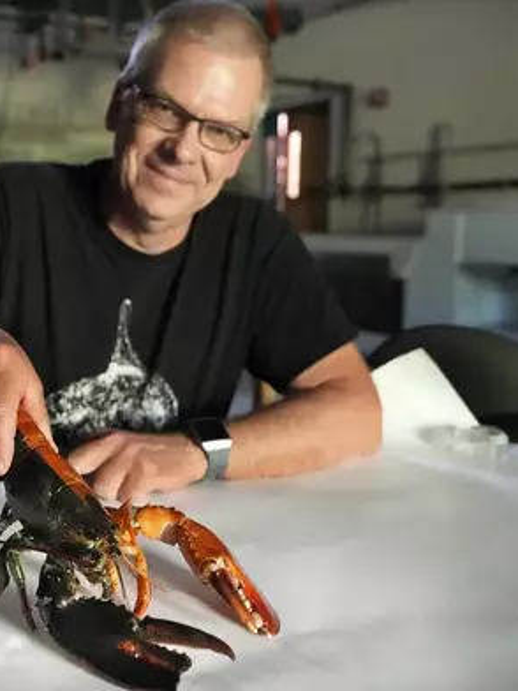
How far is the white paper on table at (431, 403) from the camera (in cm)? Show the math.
Opposite edges: (383, 443), (472, 412)
True size ≈ 13.0 cm
Size in pixels = √((472 - 383)² + (443 - 412)²) = 94 px
Focal length ≈ 920 px
Depth = focal length · true size / size in pixels = 920 · 13.0 / 94 = 127.2 cm
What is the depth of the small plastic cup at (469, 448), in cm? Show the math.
Opposite edges: (419, 430), (508, 453)
True size ≈ 11.5 cm
Size in pixels = √((508 - 419)² + (453 - 430)²) = 92 px
Depth = focal length · true size / size in pixels = 920 · 11.5 / 92 = 115.0 cm
